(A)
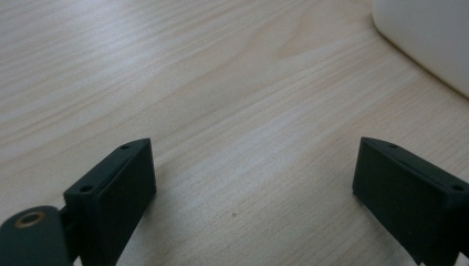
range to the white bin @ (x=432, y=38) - 12.5 cm
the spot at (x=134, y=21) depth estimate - 15.2 cm
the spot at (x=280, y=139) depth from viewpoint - 11.3 cm
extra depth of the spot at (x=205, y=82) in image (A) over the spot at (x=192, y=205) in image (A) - 3.1 cm
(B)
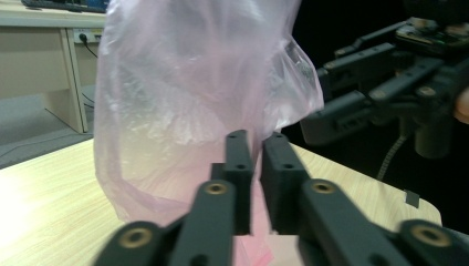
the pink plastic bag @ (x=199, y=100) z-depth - 12.7 cm
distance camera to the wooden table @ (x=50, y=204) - 32.3 cm
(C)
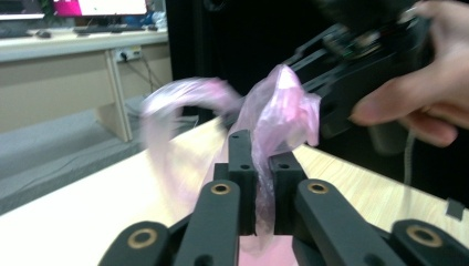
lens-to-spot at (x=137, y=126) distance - 202.8 cm
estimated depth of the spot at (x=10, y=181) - 138.8 cm
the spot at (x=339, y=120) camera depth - 14.7 cm
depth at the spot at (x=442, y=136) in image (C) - 16.8 cm
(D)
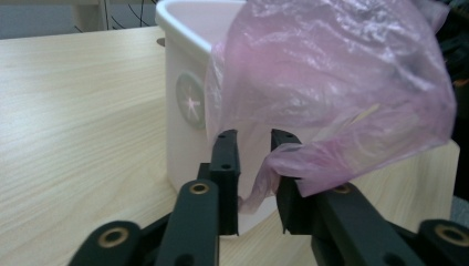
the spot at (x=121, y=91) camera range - 32.7 cm
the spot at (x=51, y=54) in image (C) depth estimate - 125.4 cm
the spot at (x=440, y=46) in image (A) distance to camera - 12.4 cm
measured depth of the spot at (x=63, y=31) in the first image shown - 14.7 cm
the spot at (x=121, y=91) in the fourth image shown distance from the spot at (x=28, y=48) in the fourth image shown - 16.9 cm
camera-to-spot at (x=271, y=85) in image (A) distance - 12.8 cm
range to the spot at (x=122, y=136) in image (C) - 182.6 cm
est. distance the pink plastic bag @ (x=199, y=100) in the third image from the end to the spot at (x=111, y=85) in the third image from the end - 4.8 cm
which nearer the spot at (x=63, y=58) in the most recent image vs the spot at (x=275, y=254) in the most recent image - the spot at (x=275, y=254) in the most recent image
